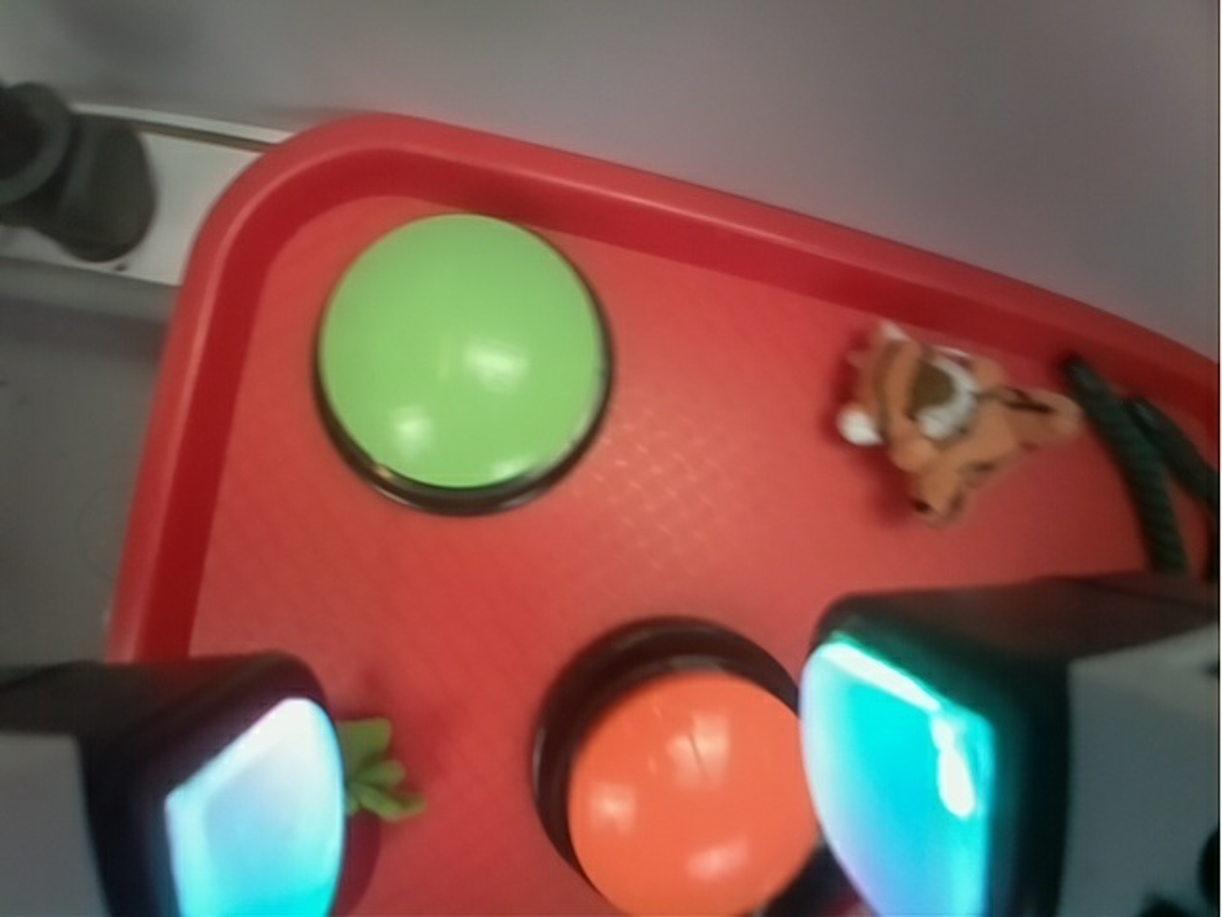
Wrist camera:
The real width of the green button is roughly 7.2 centimetres.
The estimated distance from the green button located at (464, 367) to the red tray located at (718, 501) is 9.1 centimetres.
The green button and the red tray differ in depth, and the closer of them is the green button.
